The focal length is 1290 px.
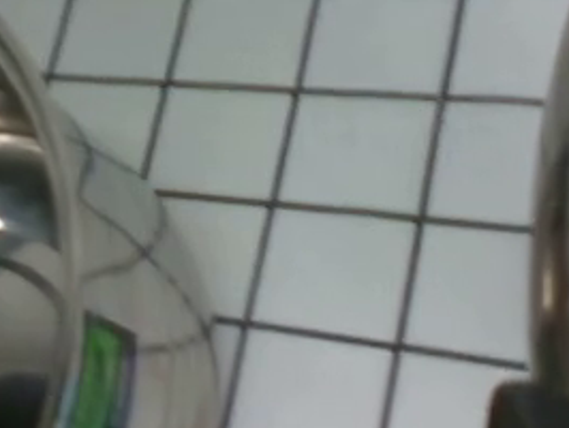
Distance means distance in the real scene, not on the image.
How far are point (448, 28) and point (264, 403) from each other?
134mm

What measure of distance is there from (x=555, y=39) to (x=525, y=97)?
0.068 feet

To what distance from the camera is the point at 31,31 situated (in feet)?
1.566

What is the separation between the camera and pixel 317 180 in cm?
42.5

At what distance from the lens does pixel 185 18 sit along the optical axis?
0.461m

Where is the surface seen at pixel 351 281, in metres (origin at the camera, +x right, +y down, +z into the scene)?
(0.021, 0.021, 0.411)

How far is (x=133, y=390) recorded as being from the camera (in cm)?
33.4

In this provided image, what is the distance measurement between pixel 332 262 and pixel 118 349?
106 mm

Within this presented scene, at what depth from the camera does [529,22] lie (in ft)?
1.376

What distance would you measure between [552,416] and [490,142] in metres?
0.306

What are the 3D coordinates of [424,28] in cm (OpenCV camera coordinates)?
(4.6, -6.1, 43.0)

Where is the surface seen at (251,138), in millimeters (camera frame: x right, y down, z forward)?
(-11, -25, 437)

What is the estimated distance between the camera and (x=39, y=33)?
0.476 meters

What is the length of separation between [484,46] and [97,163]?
13.8cm

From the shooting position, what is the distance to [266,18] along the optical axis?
45.1 cm

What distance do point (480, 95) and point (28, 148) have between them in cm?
15.2

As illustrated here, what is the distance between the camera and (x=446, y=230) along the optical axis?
40.6 cm

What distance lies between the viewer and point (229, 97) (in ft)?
1.460
